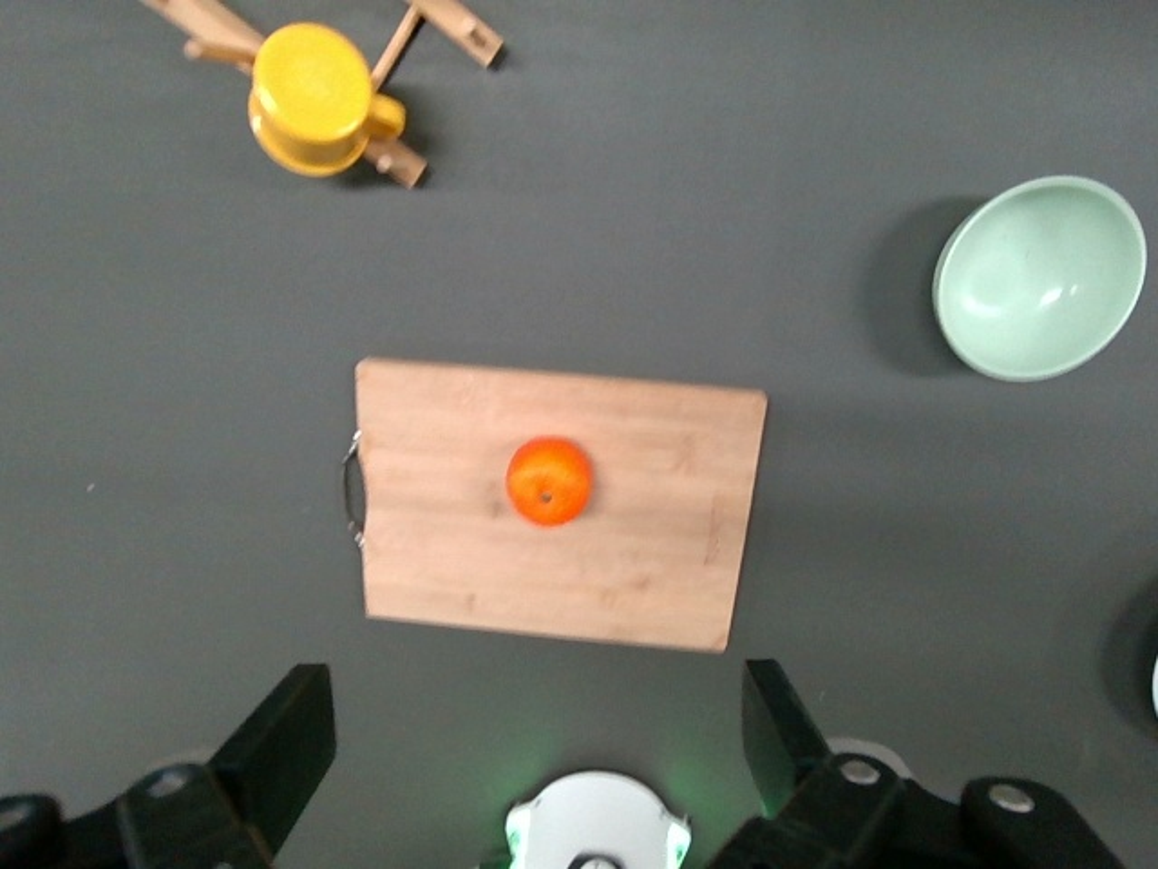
**Question:** How far from the camera would you say the orange is? Tell me briefly.
**Answer:** Its depth is about 53.1 cm.

**Question:** How wide is the orange, for grasping purposes? Tell me briefly.
**Answer:** I'd estimate 6.5 cm.

